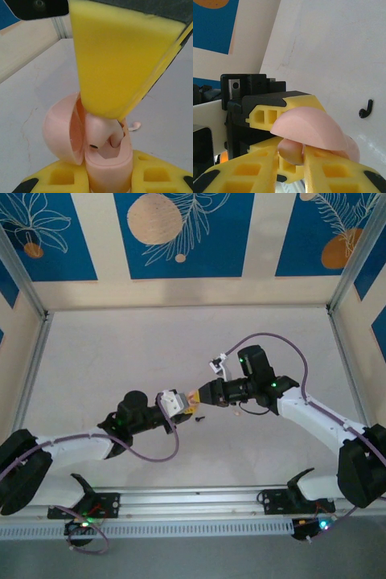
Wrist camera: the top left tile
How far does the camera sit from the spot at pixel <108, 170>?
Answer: 2.4 in
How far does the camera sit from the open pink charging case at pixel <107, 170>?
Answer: 2.4 in
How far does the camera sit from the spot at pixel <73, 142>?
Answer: 2.6 in
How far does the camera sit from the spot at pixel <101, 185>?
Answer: 2.6 in
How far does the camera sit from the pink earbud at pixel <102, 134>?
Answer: 2.6 in
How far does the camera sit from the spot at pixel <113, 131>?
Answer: 2.7 in
